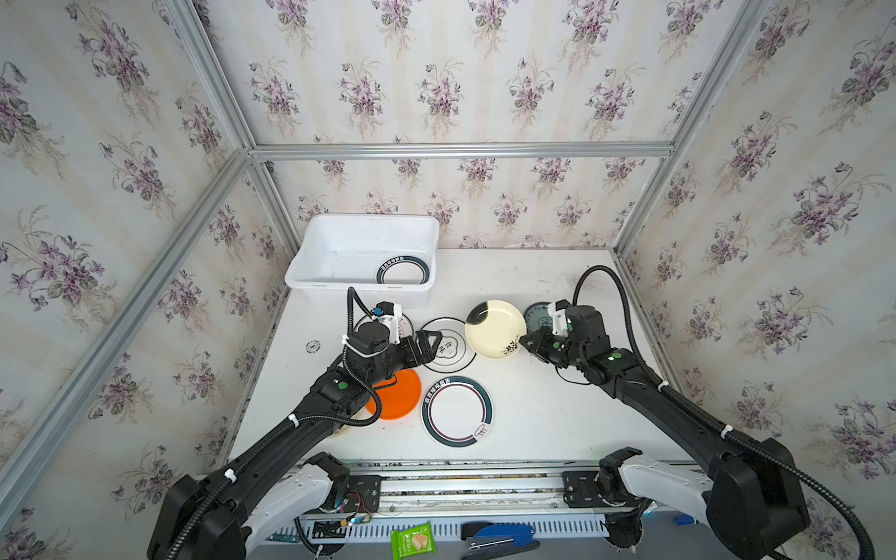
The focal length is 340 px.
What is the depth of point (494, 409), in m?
0.85
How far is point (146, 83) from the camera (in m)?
0.66
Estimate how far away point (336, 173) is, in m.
1.09
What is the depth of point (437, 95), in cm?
92.3
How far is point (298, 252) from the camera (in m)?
1.02
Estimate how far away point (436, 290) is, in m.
1.10
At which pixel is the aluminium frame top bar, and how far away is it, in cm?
(259, 153), 95.3 cm
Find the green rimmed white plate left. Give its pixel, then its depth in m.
(457, 412), 0.855 m
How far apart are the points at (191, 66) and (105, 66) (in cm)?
23.0
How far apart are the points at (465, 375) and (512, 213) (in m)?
0.59
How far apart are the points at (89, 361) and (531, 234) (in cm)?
116.5
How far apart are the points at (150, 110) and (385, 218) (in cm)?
61.7
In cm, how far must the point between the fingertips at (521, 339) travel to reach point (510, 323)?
4.6
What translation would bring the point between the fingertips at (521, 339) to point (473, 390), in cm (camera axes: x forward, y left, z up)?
5.0, 11.2, -14.2
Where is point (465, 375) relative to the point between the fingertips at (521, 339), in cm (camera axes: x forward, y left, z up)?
8.5, 13.3, -11.1
